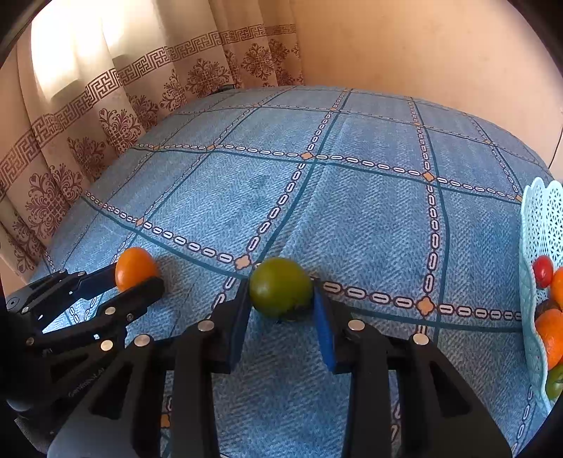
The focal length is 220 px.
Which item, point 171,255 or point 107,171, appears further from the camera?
point 107,171

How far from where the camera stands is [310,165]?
0.203 m

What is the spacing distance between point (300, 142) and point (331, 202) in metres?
0.099

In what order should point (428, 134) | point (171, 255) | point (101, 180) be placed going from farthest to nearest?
point (101, 180)
point (428, 134)
point (171, 255)

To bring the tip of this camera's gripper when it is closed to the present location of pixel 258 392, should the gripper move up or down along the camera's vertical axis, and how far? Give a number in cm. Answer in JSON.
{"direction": "down", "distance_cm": 5.4}

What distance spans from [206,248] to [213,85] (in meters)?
0.576

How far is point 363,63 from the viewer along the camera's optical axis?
71.8 centimetres

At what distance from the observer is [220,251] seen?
160mm

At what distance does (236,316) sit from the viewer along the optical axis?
84mm

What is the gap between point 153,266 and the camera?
139 millimetres

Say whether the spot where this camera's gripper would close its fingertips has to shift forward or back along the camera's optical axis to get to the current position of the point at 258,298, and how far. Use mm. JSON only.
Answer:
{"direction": "back", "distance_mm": 23}

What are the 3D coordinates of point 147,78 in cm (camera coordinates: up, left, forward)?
(35.9, 31.0, 34.1)

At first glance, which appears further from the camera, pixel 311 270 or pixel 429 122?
pixel 429 122

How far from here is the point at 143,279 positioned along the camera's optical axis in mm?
129

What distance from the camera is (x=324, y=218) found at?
16.2 centimetres

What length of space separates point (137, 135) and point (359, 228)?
0.470 m

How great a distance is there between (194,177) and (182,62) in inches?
19.55

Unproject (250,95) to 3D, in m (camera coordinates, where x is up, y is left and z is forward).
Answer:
(0.277, 0.060, 0.377)

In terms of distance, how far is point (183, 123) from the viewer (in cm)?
33.6

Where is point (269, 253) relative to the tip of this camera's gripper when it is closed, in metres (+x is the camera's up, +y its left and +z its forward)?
(0.021, 0.008, 0.021)

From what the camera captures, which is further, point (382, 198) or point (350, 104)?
point (350, 104)

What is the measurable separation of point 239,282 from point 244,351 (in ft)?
0.151

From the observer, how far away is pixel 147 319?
0.132 meters

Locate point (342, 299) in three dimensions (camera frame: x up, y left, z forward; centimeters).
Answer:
(-4.1, -3.9, 12.3)

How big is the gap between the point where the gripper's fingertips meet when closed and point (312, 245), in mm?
41

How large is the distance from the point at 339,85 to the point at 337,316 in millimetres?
1123

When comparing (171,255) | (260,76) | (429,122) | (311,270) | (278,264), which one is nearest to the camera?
(278,264)
